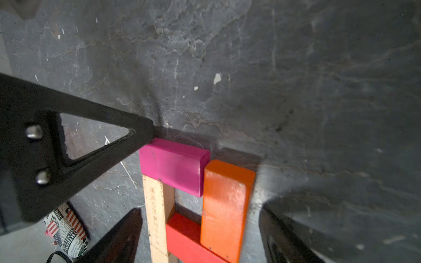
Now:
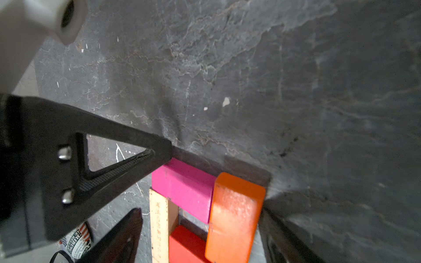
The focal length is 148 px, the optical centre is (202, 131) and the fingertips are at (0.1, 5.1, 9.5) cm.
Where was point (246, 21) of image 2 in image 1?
out of view
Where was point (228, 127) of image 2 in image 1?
[220, 105]
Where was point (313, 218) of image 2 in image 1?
[310, 192]
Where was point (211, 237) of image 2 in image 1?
[204, 223]
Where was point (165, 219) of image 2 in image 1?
[160, 204]
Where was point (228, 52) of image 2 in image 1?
[217, 22]
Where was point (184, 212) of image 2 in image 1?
[180, 199]
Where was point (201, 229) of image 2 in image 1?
[198, 215]
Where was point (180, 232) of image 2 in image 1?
[177, 220]
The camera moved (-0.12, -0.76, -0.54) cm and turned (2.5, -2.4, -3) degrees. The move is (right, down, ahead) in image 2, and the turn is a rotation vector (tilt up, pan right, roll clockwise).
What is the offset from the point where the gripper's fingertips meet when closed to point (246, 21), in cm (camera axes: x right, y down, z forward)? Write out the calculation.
Match in image 1: out of view, so can't triangulate
Depth: about 8.2 cm
Right of the camera: about 2.4 cm
Down from the camera: about -5.8 cm
From the fingertips = (right, down, depth) - fingertips = (2.4, -5.8, 8.2) - (0.1, 5.1, 9.5) = (2.3, -10.9, -1.3) cm
Between the fingers? no
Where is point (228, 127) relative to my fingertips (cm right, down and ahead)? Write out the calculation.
Match in image 1: (220, 105)
Lens distortion: small, but non-square pixels can throw off triangulation
Depth: about 9.9 cm
Right of the camera = (x - centre x) * depth / focal length = (228 - 202) * 9.9 / 148 = 1.7 cm
Down from the camera = (y - centre y) * depth / focal length = (127 - 131) * 9.9 / 148 = -0.3 cm
From the fingertips = (right, down, depth) - fingertips = (1.7, -0.3, 9.9) - (0.1, 5.1, 9.5) = (1.6, -5.4, 0.4) cm
Between the fingers? no
